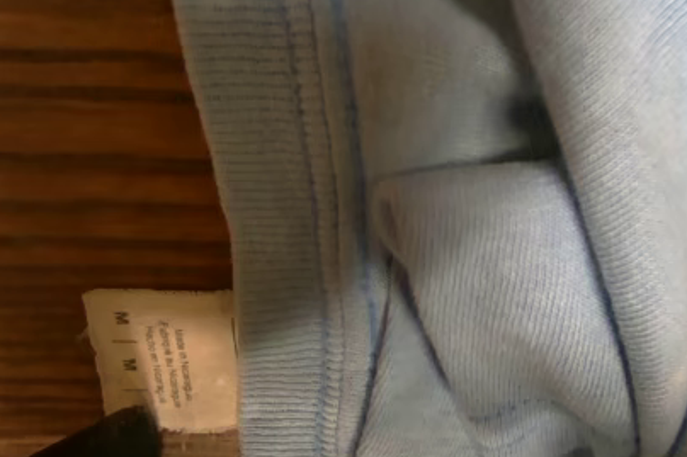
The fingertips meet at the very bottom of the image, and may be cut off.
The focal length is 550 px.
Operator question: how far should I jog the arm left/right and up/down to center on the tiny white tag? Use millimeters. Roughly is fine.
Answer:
Left 42 millimeters, up 20 millimeters.
